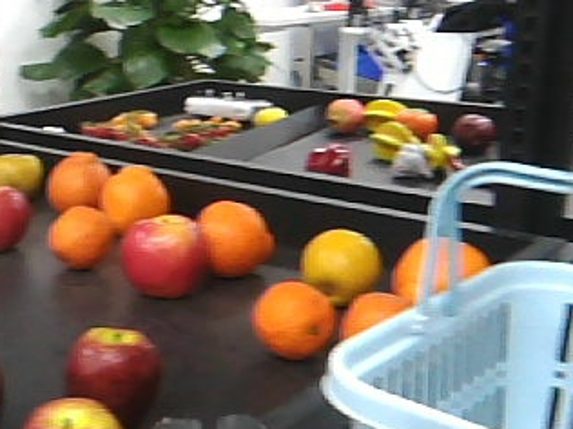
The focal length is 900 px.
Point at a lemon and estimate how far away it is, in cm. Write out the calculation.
Pixel: (341, 263)
Endpoints: (311, 240), (373, 287)
Apparent size = sqrt((373 - 311)**2 + (287 - 240)**2) = 78 px
Real size ~ 8.4 cm
Depth = focal length * real size / apparent size = 900 * 8.4 / 78 = 96.9 cm
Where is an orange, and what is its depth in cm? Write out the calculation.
Pixel: (292, 315)
Endpoints: (265, 290), (323, 348)
Apparent size = sqrt((323 - 265)**2 + (348 - 290)**2) = 82 px
Real size ~ 7.6 cm
Depth = focal length * real size / apparent size = 900 * 7.6 / 82 = 83.4 cm
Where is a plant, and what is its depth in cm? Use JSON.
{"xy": [153, 13], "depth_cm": 300.8}
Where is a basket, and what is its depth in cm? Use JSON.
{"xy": [566, 424], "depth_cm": 65.7}
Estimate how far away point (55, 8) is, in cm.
333.7
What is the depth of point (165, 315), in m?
0.967
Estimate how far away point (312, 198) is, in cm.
117.1
